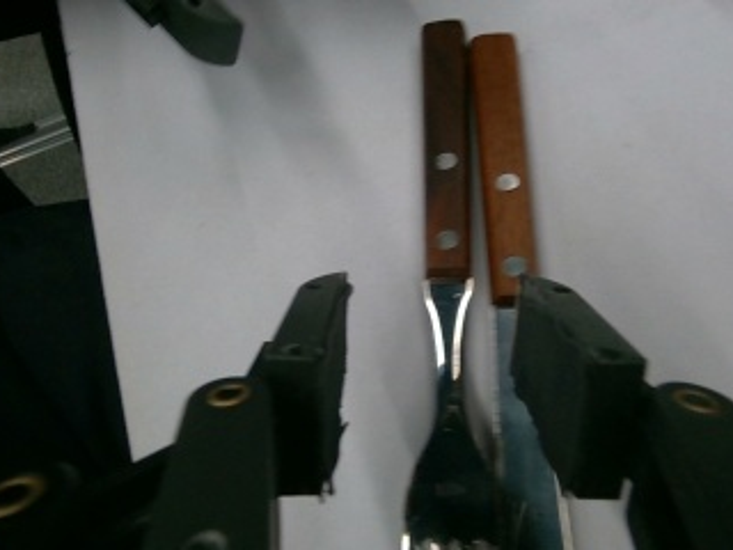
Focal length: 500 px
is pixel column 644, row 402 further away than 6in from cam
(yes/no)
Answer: No.
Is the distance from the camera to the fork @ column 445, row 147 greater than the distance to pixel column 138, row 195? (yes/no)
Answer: No.
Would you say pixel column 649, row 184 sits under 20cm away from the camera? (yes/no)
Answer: Yes.
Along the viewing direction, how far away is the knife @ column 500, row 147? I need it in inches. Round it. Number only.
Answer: 6
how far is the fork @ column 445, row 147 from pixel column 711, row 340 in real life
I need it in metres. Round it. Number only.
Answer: 0.09
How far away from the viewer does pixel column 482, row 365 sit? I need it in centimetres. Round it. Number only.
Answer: 13
